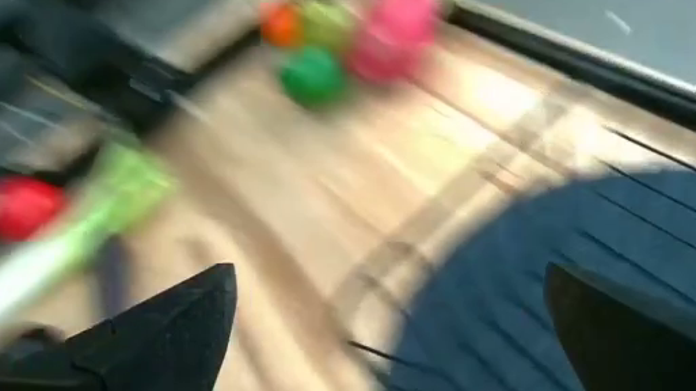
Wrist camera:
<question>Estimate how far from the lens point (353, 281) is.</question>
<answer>15.2 inches</answer>
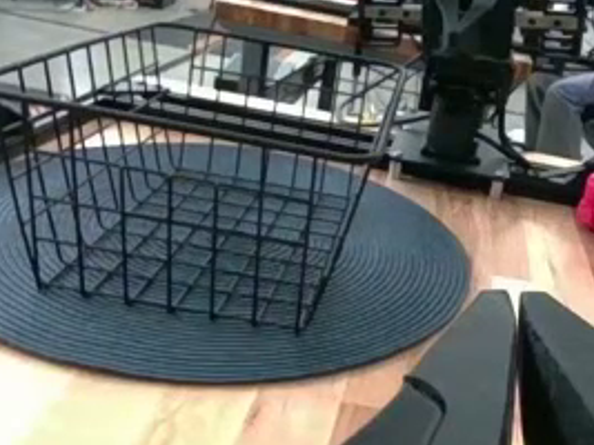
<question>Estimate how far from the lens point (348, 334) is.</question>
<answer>18.1 inches</answer>
